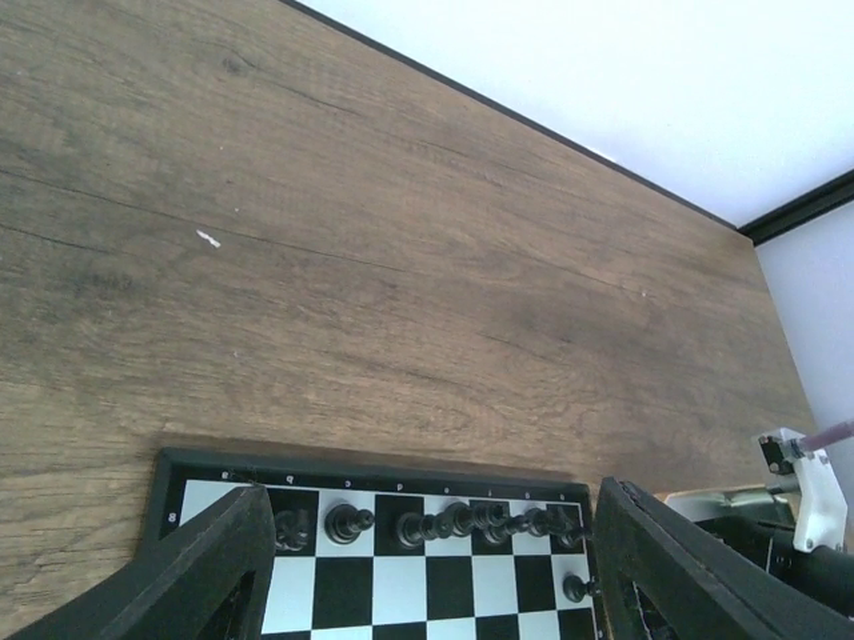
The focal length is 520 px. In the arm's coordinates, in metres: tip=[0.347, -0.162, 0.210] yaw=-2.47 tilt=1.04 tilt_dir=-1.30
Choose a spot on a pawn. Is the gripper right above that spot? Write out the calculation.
Pawn: pixel (344, 523)
Spot straight below the gripper: (205, 566)
Gap right in the image ≈ 0.057 m
Gap up in the image ≈ 0.020 m
Image right, in the arm's axes = (cos(yaw), sin(yaw)) = (cos(-2.47), sin(-2.47)) = (-0.783, -0.622)
Image up, in the arm's axes = (-sin(yaw), cos(yaw)) = (0.622, -0.783)
Move = gap right × image right + gap up × image up = 0.057 × (-0.783, -0.622) + 0.020 × (0.622, -0.783) = (-0.032, -0.051) m
Target = tip + move = (0.347, -0.162) + (-0.032, -0.051) = (0.315, -0.213) m
Distance to move = √((-0.032)² + (-0.051)²) = 0.060 m
Lined up (within 0.02 m)? 0.060 ≥ 0.02, so no
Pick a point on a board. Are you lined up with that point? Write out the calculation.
Board: pixel (467, 587)
Spot straight below the gripper: (205, 566)
Gap right in the image ≈ 0.139 m
Gap up in the image ≈ -0.008 m
Image right, in the arm's axes = (cos(yaw), sin(yaw)) = (cos(-2.47), sin(-2.47)) = (-0.783, -0.622)
Image up, in the arm's axes = (-sin(yaw), cos(yaw)) = (0.622, -0.783)
Move = gap right × image right + gap up × image up = 0.139 × (-0.783, -0.622) + (-0.008) × (0.622, -0.783) = (-0.114, -0.080) m
Target = tip + move = (0.347, -0.162) + (-0.114, -0.080) = (0.233, -0.242) m
Distance to move = √((-0.114)² + (-0.080)²) = 0.139 m
Lined up (within 0.02 m)? 0.139 ≥ 0.02, so no
